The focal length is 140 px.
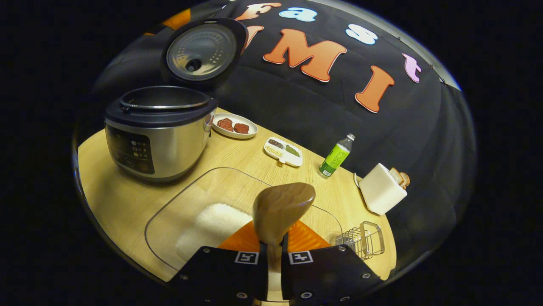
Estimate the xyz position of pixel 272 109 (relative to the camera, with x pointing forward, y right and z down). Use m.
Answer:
(0.678, -0.002, -0.275)

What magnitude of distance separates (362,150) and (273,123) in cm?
54.0

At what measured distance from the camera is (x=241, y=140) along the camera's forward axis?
1.664 feet

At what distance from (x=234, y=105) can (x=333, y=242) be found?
81.2 cm

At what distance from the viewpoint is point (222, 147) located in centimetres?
41.5

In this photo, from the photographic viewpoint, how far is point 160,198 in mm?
172

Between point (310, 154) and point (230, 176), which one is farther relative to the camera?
point (310, 154)

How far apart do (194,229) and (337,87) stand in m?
0.778

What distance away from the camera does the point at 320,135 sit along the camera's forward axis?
68.5 centimetres

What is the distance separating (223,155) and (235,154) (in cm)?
4.3

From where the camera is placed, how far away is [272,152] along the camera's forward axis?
1.607 ft

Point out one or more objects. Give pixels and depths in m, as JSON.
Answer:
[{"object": "wooden spoon", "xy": [282, 208], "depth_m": 0.081}, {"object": "rice tub", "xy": [169, 212], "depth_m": 0.158}]

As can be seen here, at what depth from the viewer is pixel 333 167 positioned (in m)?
0.469

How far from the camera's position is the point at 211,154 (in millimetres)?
362

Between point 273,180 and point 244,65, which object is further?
point 244,65

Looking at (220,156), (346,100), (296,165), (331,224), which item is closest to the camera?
(331,224)

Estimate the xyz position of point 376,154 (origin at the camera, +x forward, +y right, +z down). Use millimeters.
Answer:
(635, 615, -7)

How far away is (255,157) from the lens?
442 millimetres
